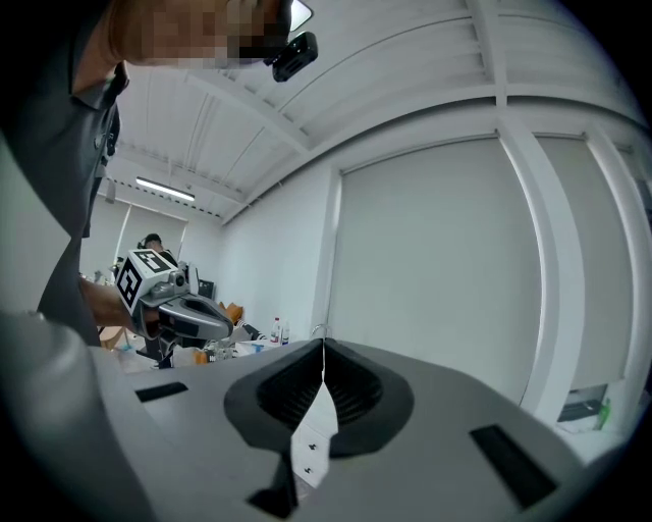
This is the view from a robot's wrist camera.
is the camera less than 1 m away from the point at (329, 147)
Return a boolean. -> False
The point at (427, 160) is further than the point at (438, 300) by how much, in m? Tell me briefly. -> It's 0.21 m deeper.
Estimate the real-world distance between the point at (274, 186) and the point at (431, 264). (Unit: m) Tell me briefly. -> Estimated: 2.50 m.
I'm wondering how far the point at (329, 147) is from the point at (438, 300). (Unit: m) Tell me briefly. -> Estimated: 1.74 m.
